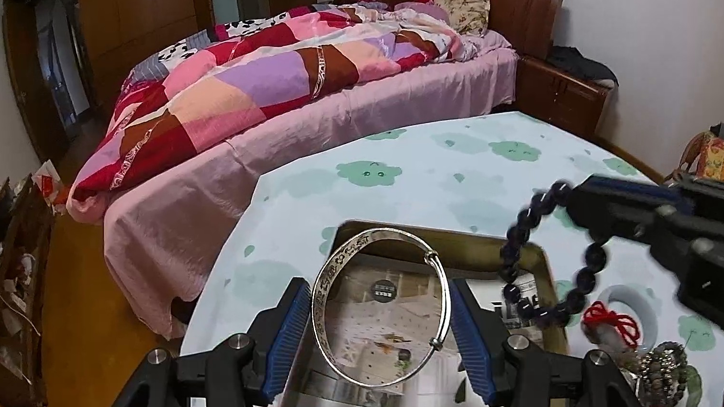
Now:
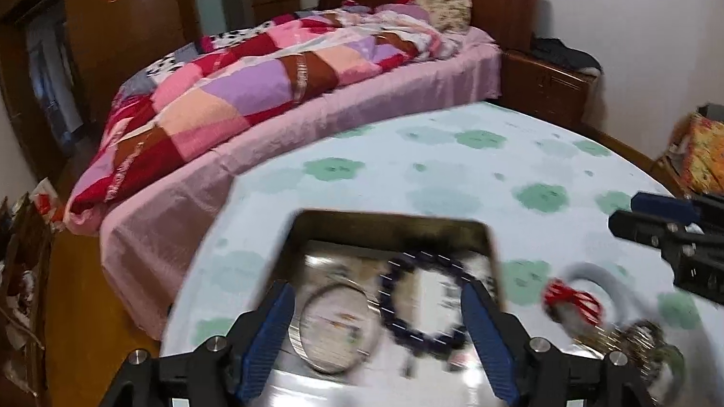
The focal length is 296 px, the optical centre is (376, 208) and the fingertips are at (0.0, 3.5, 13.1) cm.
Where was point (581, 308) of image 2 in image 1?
[621, 331]
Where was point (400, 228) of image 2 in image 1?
[446, 244]
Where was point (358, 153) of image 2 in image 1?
[393, 157]
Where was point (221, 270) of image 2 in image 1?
[248, 281]
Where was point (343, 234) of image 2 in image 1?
[387, 247]
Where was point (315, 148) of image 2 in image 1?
[346, 149]
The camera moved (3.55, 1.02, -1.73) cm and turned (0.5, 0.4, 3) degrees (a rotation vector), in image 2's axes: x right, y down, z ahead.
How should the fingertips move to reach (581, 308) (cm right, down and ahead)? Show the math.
Match in image 1: (621, 331)
Lens distortion: too large to triangulate
Depth by eye: about 16.2 cm
Right of the camera: about 14.4 cm
Down from the camera: about 7.0 cm
Offset = (right, down, depth) - fingertips = (14.4, 7.0, 16.2) - (0.0, 3.5, 13.1) = (14.4, 3.5, 3.1) cm
Is that point where the fingertips would close? no
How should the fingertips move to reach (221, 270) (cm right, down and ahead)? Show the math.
Match in image 1: (248, 281)
Lens distortion: too large to triangulate
Depth by eye: about 22.5 cm
Right of the camera: about -13.3 cm
Down from the camera: about 5.4 cm
Offset = (right, down, depth) - fingertips = (-13.3, 5.4, 22.5) - (0.0, 3.5, 13.1) = (-13.3, 1.9, 9.4) cm
Is that point where the fingertips would close? no
